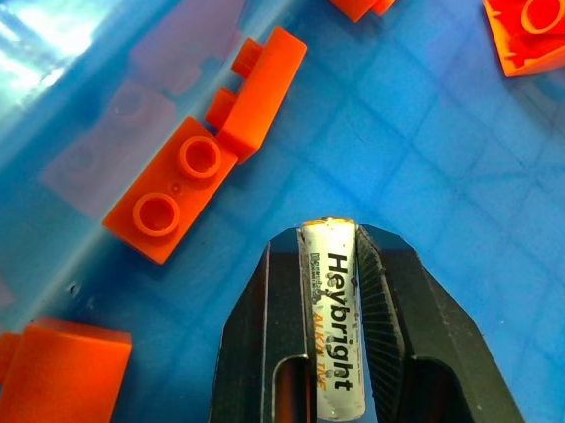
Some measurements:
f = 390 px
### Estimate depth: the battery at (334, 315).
9.4 cm

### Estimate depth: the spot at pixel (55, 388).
7.5 cm

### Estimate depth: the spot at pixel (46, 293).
8.8 cm

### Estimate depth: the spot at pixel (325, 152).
12.2 cm

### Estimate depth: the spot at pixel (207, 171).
9.2 cm

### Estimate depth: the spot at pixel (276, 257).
8.6 cm

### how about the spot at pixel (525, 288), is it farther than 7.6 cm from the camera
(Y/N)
Y

